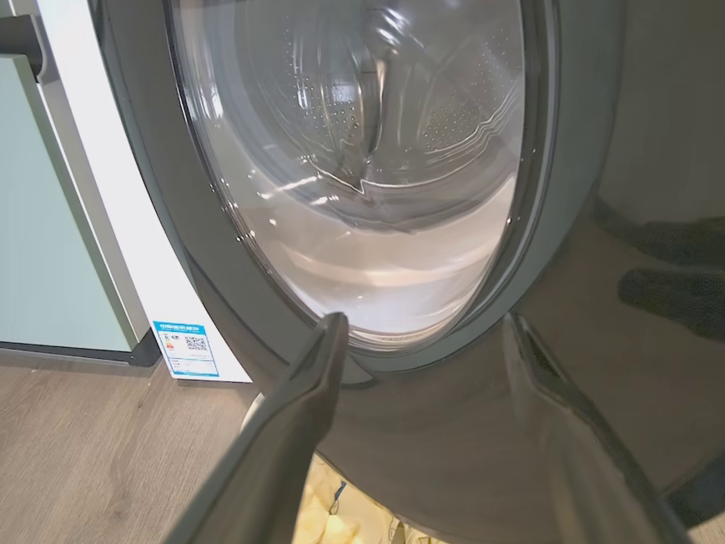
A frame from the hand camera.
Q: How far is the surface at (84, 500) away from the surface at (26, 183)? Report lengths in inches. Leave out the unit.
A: 15.2
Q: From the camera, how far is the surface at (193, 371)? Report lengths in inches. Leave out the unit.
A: 25.5
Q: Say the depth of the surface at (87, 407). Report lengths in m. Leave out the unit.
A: 0.665
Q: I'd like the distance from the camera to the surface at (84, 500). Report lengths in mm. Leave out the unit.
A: 551
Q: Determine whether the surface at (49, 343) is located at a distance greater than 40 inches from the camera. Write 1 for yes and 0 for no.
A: 0
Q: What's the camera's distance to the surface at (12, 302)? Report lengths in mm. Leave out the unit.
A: 584
